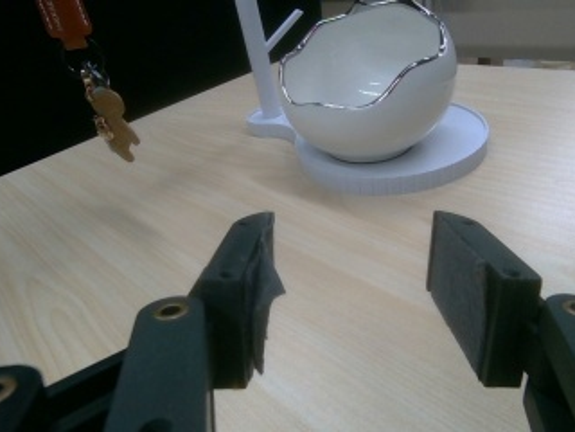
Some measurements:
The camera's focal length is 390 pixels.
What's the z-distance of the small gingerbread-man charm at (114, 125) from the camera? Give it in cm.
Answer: 28.5 centimeters.
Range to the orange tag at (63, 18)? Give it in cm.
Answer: 24.7 centimeters.
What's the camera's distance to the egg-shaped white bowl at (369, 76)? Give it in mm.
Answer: 335 millimeters.
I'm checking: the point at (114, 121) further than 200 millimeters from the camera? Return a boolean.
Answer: True
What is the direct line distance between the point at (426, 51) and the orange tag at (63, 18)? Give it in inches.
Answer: 9.7 inches.
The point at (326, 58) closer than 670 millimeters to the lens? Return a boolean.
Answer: True
